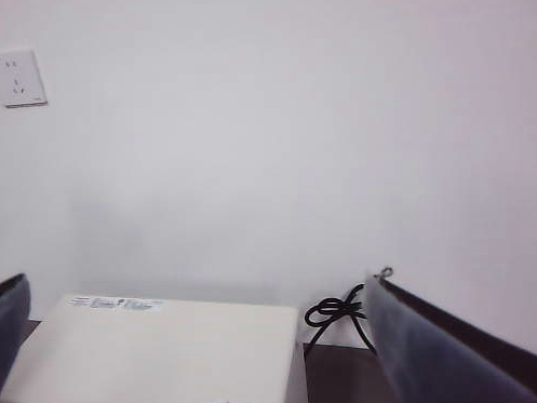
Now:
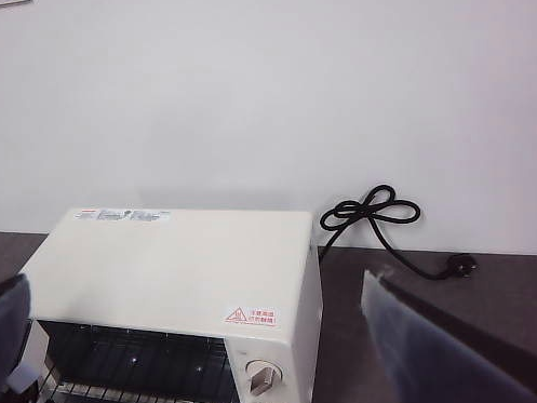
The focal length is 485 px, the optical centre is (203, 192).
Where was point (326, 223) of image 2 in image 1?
[311, 319]
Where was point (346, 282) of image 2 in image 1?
[330, 380]
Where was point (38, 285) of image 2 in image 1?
[29, 372]
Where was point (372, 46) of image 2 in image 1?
[350, 159]
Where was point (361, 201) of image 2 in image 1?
[343, 299]
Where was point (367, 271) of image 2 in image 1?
[351, 370]
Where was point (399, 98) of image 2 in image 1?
[375, 205]
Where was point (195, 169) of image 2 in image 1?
[185, 261]
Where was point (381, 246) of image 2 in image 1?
[364, 345]
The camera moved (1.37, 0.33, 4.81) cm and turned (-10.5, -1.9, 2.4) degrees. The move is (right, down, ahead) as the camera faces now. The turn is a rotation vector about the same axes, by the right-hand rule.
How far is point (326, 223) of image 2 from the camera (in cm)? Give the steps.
Same point in image 1: (311, 319)
Lens distortion: small
Without the rotation = (311, 319) rotated by (10.5, 1.9, -2.4) degrees = (328, 223)
Shift in x = 328 − 326 = 2 px, too small to triangulate
Depth by eye ≈ 79.5 cm
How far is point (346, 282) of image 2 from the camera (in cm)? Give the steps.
Same point in image 1: (330, 380)
Lens distortion: small
Without the rotation = (330, 380) rotated by (10.5, 1.9, -2.4) degrees = (346, 279)
Shift in y = 279 − 282 = -3 px, too small to triangulate
Depth by eye ≈ 77.7 cm
